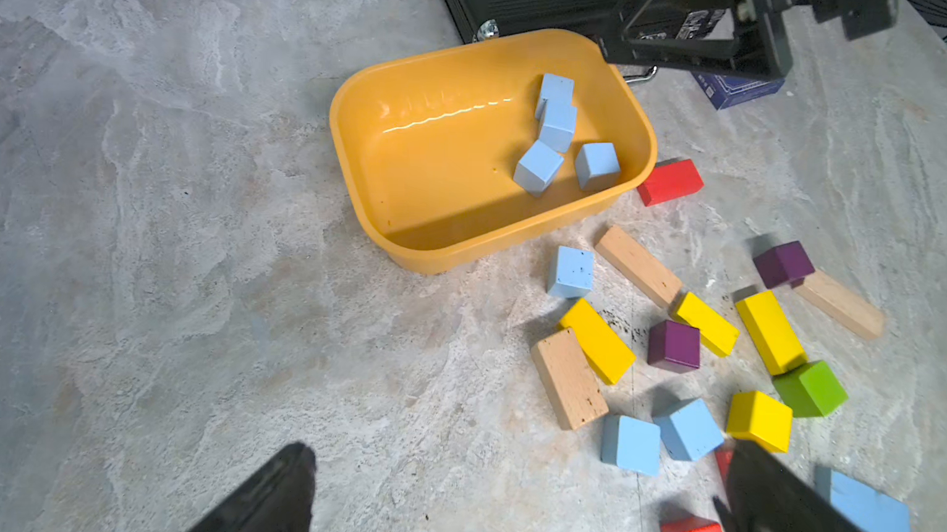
Suppose a light puff of air blows the blue cube at (538, 167) slightly toward the camera's left. Do the blue cube at (538, 167) and the blue block at (690, 432) end up further apart or closer together? further apart
With a dark bar growing down from the image's top, would the blue cube at (538, 167) stay uncovered longer than the blue block at (690, 432)? no
To stop the blue block at (690, 432) from being pushed sideways into the blue cube at (538, 167), which side of the blue block at (690, 432) should a stopper go on, right or left, as the camera sees it? left
